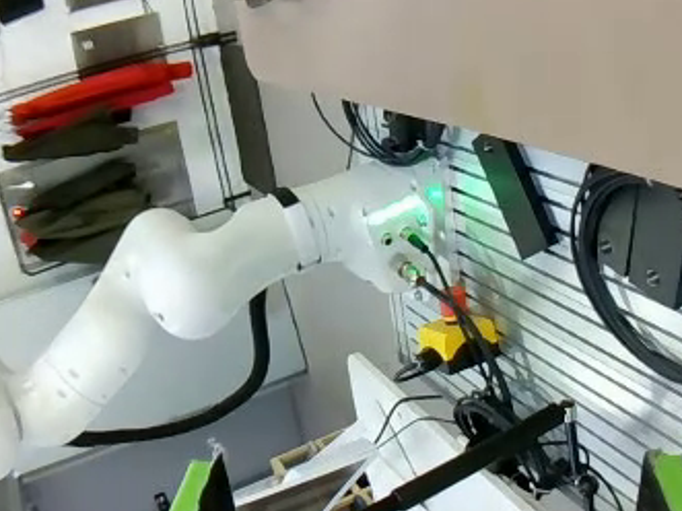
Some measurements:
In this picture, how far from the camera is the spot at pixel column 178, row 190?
I'd estimate 188.2 inches.
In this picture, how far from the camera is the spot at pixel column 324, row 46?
I'd estimate 31.9 inches.
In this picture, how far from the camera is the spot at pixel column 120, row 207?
I'd estimate 181.3 inches.
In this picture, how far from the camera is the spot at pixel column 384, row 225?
I'd estimate 38.5 inches.
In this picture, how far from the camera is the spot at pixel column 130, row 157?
I'd estimate 181.0 inches.
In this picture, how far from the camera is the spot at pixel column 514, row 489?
I'd estimate 37.8 inches.
